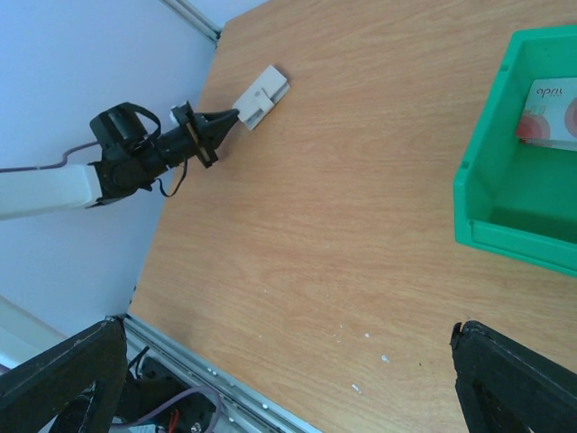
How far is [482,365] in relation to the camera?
0.259 ft

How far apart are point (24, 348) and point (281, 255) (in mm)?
324

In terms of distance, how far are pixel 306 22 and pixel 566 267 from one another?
56.1 cm

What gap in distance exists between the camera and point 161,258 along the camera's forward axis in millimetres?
707

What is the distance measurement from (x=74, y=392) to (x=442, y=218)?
1.181 ft

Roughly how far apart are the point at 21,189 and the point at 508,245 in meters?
0.527

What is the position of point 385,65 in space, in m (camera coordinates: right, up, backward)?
(0.136, 0.202, -0.480)

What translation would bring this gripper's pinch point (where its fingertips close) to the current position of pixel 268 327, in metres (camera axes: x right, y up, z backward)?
(-0.024, -0.118, -0.379)

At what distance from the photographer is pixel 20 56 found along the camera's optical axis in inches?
24.80

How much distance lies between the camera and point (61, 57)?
675 millimetres

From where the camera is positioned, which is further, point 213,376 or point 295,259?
point 213,376

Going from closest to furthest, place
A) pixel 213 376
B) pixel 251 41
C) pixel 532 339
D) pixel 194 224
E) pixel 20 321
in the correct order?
1. pixel 532 339
2. pixel 20 321
3. pixel 213 376
4. pixel 194 224
5. pixel 251 41

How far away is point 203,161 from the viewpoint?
61.4cm

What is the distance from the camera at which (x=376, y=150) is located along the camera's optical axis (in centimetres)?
44.7

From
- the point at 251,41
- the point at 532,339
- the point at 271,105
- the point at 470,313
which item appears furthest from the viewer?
the point at 251,41

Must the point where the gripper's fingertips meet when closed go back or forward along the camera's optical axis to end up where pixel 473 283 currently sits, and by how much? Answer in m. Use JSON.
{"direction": "forward", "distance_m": 0.233}

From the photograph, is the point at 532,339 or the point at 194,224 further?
the point at 194,224

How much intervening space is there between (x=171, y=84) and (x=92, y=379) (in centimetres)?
86.4

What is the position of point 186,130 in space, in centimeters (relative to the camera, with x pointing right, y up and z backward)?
(-16.3, 13.6, -57.8)

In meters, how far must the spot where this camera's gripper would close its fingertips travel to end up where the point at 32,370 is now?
0.057

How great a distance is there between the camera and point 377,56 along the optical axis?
0.495 m

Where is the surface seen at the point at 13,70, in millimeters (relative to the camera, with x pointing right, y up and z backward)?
(-485, 255, -626)

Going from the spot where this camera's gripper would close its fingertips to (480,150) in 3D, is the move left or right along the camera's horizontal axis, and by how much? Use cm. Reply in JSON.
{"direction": "right", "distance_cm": 15.7}

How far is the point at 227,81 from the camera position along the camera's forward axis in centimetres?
75.3

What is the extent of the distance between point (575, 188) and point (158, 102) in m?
0.787

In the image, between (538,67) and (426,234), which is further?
(426,234)

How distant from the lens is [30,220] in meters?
0.660
